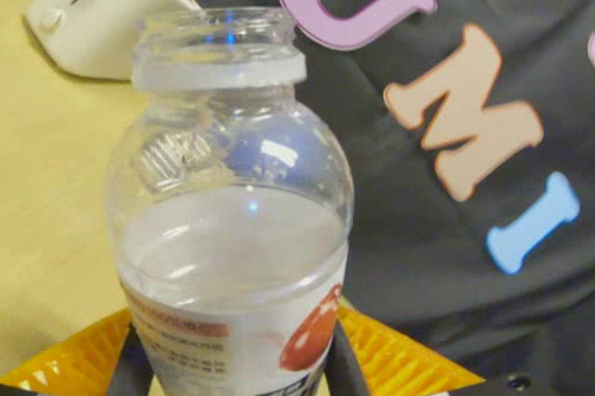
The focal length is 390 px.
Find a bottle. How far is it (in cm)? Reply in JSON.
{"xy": [230, 190], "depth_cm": 8.3}
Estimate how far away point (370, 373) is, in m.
0.09
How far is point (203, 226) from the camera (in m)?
0.08
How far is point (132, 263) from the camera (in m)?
0.09
